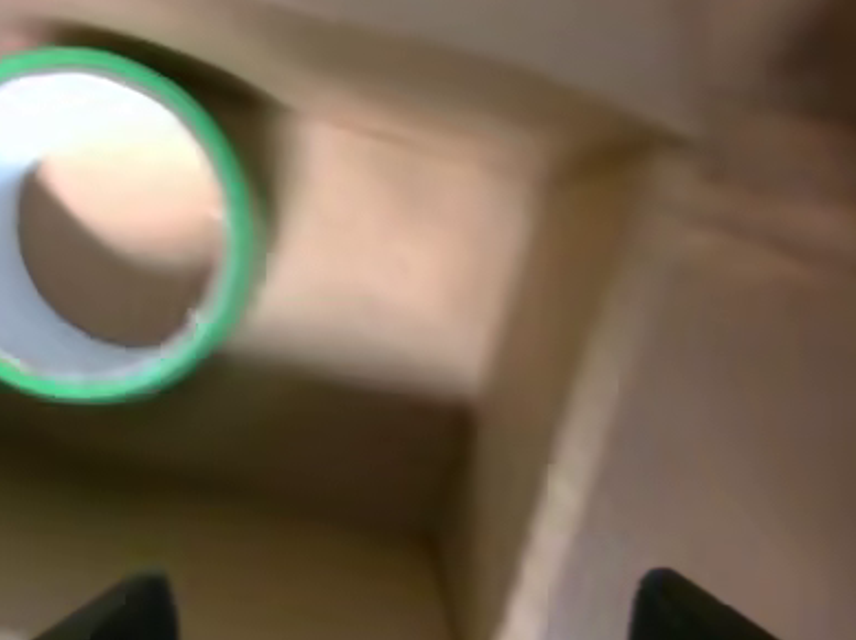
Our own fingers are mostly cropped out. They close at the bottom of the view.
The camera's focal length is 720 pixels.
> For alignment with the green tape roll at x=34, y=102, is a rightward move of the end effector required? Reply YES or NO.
NO
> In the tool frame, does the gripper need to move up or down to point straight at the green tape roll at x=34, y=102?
up
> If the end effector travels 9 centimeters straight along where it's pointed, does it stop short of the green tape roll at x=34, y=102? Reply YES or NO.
YES
